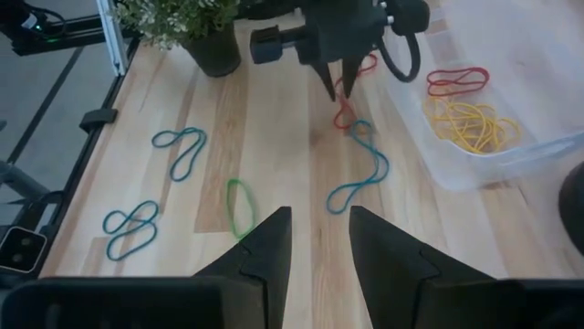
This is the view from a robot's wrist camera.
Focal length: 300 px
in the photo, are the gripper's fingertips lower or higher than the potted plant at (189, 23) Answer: lower
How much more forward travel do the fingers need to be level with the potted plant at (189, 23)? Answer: 282 millimetres
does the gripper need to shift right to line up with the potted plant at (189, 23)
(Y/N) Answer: N
